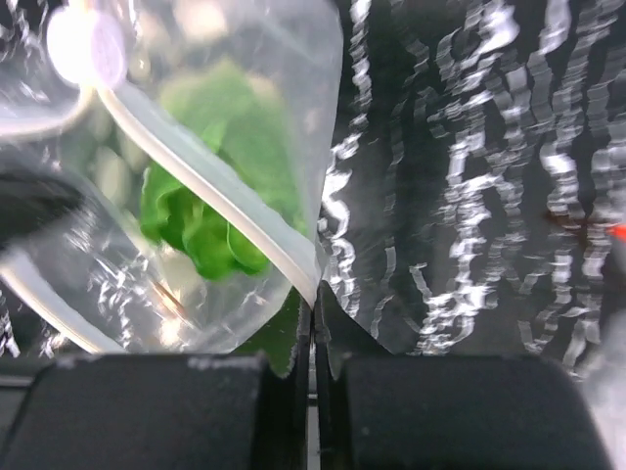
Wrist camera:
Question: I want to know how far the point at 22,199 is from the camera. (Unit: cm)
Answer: About 14.2 cm.

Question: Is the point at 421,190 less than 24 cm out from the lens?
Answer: Nope.

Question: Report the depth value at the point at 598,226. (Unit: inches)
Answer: About 15.2 in.

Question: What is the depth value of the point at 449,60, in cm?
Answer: About 34.9 cm.

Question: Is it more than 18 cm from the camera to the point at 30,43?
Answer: Yep.

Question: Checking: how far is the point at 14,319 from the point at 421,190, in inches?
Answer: About 16.8 in.

